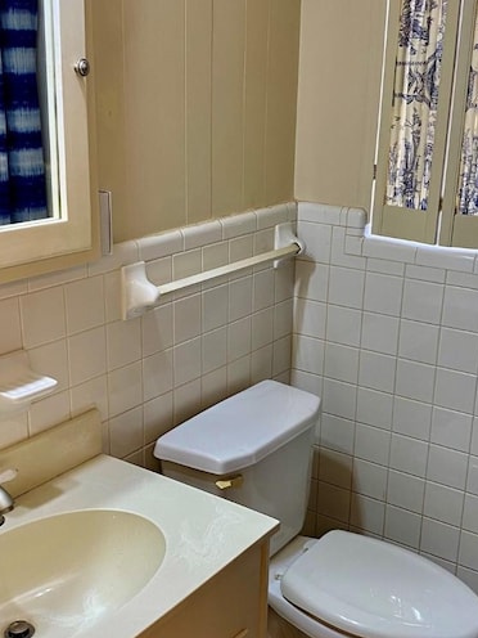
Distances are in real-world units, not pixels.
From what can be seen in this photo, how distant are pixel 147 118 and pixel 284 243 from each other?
61 centimetres

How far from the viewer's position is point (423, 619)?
1.71 metres

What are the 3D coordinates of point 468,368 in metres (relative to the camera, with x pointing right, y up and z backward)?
(0.57, -0.12, -2.04)

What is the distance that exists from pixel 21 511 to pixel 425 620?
0.87m

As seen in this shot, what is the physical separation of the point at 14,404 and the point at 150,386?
0.44 m

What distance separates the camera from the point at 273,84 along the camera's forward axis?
2.03 meters

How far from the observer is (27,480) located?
1530 millimetres

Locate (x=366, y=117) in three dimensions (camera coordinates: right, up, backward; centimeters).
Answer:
(32, 50, -206)

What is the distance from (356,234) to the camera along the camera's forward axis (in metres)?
2.14

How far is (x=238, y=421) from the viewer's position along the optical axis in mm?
1879

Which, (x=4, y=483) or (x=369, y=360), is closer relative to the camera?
(x=4, y=483)

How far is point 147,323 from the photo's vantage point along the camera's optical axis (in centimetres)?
176

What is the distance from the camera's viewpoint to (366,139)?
2070 millimetres

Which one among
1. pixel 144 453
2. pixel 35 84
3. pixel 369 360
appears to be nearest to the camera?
pixel 35 84

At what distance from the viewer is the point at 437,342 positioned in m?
2.08

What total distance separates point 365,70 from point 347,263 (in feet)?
1.59

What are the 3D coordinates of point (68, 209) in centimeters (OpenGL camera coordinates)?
(-31, 20, -150)

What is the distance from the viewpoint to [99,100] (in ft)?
5.12

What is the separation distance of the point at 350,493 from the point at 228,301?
71cm

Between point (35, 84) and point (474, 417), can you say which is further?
point (474, 417)

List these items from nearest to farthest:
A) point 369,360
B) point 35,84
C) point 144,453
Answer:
point 35,84
point 144,453
point 369,360

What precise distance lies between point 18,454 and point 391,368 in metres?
1.06

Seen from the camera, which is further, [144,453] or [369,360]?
[369,360]
